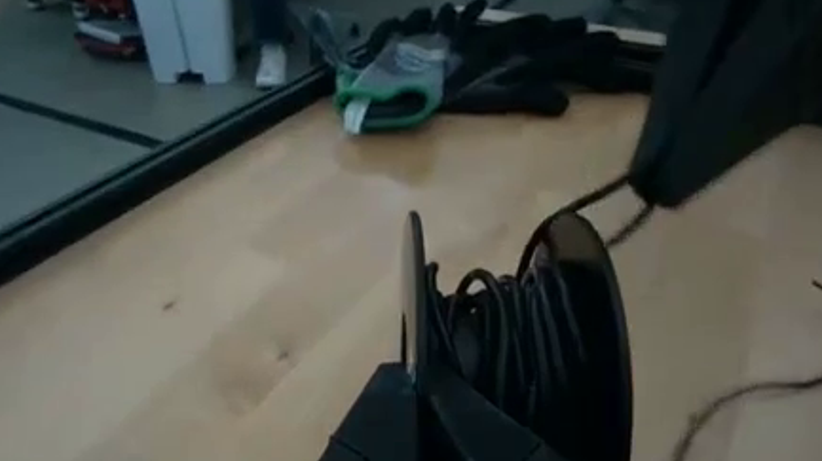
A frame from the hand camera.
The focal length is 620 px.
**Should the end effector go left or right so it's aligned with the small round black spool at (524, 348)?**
right

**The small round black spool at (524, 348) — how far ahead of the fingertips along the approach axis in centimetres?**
1.7 cm

